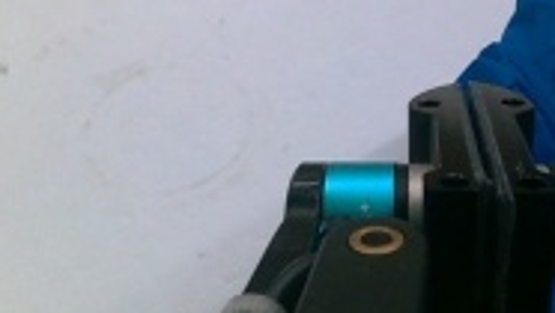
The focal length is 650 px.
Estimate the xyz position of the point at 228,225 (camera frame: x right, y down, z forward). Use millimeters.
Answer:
(-13, 19, 187)

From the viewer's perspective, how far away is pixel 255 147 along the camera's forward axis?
20.2 centimetres

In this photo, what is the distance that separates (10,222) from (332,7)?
122 mm

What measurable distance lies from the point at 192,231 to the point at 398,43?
0.094m

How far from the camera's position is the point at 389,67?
21.5 cm

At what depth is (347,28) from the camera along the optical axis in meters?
0.227

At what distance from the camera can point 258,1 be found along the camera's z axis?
23.9cm

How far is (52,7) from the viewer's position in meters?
0.247

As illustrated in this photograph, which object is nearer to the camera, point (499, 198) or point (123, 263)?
point (499, 198)

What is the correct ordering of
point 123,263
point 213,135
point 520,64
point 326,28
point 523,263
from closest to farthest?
point 523,263, point 520,64, point 123,263, point 213,135, point 326,28

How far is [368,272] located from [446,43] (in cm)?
16.4

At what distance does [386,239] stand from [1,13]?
0.211 m

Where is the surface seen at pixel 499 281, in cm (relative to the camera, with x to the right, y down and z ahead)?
(3.0, 1.7, 8.5)

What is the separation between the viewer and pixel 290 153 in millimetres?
199

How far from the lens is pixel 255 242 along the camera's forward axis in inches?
7.22

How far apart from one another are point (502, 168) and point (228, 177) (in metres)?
0.118

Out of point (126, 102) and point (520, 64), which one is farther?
point (126, 102)

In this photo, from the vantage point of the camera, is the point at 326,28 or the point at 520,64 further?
the point at 326,28

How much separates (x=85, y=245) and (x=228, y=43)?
8.2 cm

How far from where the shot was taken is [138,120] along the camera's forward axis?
213 millimetres

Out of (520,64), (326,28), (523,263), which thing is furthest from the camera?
(326,28)

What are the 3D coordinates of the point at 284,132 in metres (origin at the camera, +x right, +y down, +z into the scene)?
(0.003, -0.007, 0.204)

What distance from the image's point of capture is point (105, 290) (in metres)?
0.181
